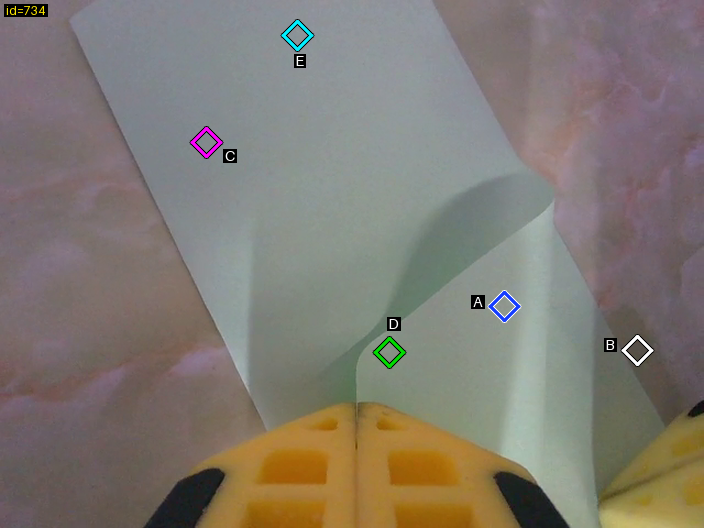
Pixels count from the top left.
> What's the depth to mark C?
102 mm
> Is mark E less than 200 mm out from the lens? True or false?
True
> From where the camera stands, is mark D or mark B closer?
Mark D
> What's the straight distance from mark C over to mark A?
87 mm
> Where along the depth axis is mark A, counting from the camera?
116 mm
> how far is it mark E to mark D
87 mm
